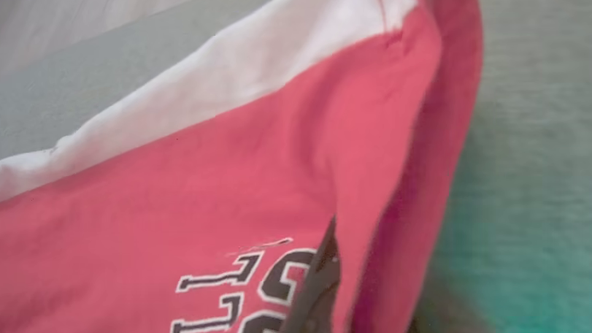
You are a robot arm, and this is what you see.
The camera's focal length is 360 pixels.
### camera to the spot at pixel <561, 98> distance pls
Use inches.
Around 3.8 in.

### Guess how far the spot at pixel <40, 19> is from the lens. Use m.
Depth: 1.554 m.

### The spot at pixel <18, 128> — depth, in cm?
The camera is 28.1 cm from the spot at pixel <18, 128>.

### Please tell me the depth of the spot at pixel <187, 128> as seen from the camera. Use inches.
Roughly 5.7 in.

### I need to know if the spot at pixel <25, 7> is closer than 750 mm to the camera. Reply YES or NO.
NO

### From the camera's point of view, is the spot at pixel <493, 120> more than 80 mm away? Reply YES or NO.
YES

